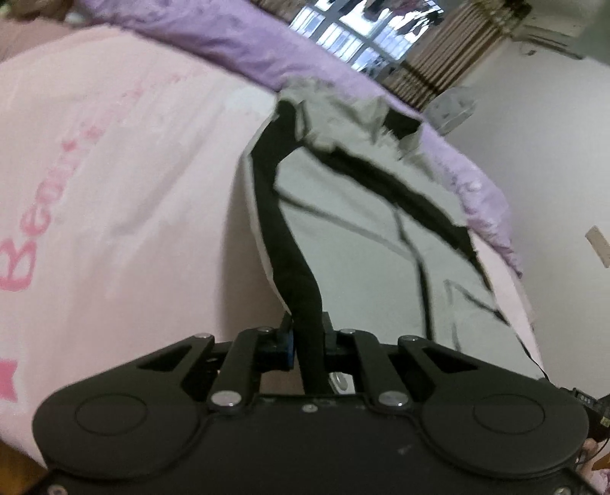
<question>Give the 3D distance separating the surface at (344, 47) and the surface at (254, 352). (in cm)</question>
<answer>388.2 centimetres</answer>
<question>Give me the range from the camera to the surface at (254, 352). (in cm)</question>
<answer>8.1 centimetres</answer>
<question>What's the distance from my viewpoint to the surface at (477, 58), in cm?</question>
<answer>186.3 centimetres</answer>
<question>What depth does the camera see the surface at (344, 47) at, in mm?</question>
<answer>2961 millimetres</answer>
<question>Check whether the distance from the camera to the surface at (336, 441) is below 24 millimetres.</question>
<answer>nope</answer>
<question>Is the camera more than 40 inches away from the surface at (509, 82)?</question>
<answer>yep</answer>
